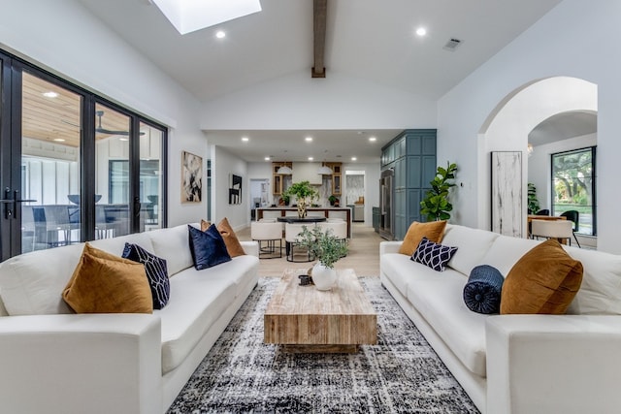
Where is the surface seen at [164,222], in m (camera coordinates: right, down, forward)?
(-2.31, 0.25, 4.65)

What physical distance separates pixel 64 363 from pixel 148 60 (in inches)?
154

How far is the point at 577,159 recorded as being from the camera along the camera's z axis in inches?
273

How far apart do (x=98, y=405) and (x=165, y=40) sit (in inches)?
154

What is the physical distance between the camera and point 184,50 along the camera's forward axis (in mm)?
4055

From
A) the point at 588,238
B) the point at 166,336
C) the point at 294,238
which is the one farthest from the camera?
the point at 588,238

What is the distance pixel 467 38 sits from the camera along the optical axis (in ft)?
12.7

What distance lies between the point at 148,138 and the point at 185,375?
141 inches

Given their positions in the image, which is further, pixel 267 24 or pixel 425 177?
pixel 425 177

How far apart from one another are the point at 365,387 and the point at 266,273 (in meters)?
2.85

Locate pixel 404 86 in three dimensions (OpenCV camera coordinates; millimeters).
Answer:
(1829, -2351, 5758)

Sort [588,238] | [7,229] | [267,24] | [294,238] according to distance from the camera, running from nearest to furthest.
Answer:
[7,229], [267,24], [294,238], [588,238]

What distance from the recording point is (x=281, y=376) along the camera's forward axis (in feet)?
6.08

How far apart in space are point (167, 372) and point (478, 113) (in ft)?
16.3

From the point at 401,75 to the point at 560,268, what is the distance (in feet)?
15.6

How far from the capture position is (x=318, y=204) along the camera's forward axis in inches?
447

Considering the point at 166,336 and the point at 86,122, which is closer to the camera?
the point at 166,336

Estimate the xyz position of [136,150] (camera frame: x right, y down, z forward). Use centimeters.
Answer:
(-232, -75, 393)

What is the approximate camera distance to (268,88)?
19.6 ft

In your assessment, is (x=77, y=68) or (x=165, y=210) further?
(x=165, y=210)

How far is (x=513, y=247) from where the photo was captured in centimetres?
228

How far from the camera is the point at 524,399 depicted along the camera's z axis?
4.20 ft

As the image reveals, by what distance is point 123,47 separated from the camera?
3438mm
